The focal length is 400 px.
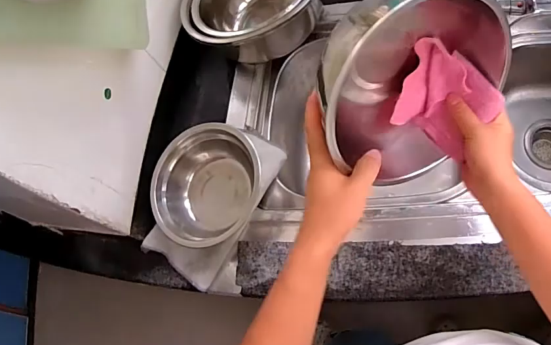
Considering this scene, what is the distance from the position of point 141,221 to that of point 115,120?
0.546 feet

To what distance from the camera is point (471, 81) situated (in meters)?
0.385

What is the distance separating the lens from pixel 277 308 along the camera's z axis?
1.197 feet

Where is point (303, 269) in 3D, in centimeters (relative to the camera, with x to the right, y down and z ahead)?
(2.3, 8.9, 36.1)

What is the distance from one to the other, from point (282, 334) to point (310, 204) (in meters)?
0.131

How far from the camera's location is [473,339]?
0.375 meters

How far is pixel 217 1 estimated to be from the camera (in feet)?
2.317

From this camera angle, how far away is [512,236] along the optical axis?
349mm

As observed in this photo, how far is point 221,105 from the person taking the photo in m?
0.749

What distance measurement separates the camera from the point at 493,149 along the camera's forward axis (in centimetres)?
36.3

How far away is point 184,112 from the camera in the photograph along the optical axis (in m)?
0.763

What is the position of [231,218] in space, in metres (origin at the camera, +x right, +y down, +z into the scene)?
(-0.070, 0.071, 0.625)

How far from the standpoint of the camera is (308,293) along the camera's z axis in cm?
36.7

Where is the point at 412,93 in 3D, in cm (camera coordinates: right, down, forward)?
(14.8, -8.6, 41.6)
